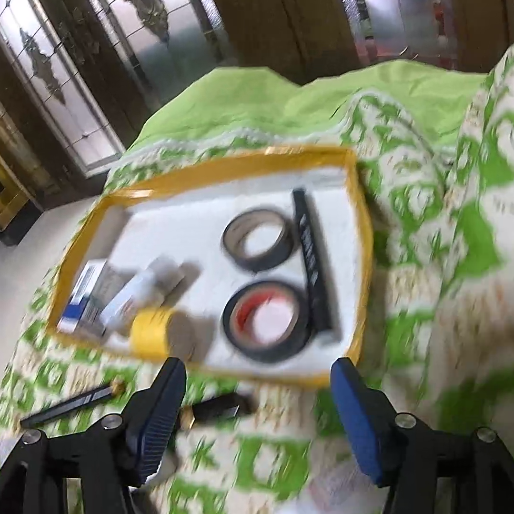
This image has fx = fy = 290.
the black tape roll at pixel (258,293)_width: 5.7 cm.
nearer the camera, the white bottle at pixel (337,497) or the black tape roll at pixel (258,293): The white bottle.
